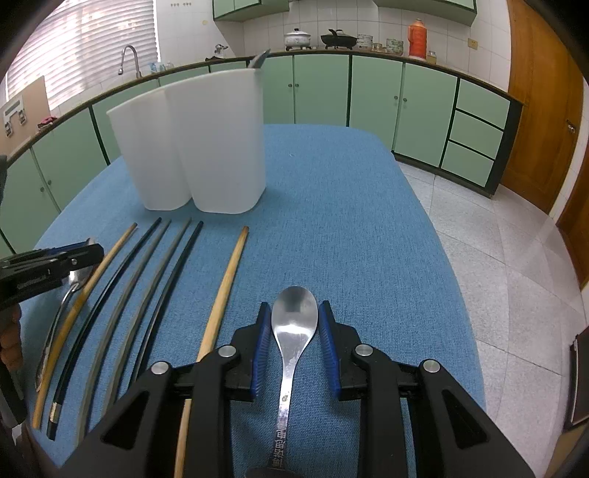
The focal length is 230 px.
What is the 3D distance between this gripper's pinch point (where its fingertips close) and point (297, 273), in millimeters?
29

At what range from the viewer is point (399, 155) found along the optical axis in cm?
140.8

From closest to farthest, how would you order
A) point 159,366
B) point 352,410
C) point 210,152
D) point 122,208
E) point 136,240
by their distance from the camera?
point 159,366, point 352,410, point 210,152, point 136,240, point 122,208

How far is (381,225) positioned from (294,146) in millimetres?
195

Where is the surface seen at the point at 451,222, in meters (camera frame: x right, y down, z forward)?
(0.829, -0.150, 0.977)

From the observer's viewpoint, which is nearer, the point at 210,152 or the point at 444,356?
the point at 444,356

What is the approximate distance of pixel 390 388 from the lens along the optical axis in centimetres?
5.5

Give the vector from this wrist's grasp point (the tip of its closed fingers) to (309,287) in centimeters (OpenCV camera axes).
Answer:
(0.8, -1.3, 1.1)

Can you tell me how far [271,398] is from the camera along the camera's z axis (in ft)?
0.308

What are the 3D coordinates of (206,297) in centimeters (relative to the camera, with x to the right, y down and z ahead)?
(-5.6, 3.0, 13.6)

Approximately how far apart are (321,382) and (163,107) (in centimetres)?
21.4

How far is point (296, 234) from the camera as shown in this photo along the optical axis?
174 millimetres

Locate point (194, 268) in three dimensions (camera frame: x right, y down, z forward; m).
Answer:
(-0.073, 0.013, 0.153)

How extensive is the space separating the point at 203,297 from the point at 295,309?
6.1cm

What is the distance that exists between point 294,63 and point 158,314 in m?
1.900

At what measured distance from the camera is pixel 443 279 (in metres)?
0.137

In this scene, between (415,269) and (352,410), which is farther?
(415,269)

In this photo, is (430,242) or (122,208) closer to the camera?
(430,242)

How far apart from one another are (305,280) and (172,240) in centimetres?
12.0

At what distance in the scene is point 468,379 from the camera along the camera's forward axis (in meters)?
0.086

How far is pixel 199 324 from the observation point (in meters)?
0.122

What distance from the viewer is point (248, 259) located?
15.8cm

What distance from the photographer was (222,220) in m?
0.189

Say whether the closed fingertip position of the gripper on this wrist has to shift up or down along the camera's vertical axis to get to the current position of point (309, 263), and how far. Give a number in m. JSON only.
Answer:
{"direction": "up", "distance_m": 0.028}

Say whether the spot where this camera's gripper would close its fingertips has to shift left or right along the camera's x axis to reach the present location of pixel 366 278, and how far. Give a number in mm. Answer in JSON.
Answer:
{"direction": "right", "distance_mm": 46}

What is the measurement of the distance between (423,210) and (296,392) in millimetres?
193

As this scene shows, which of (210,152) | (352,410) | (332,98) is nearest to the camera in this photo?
(352,410)
